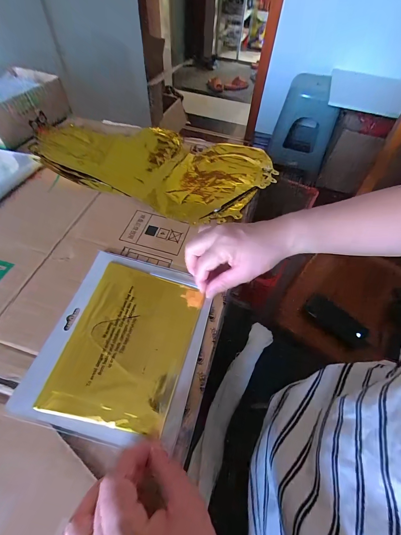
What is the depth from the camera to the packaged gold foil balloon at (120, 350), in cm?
27.7
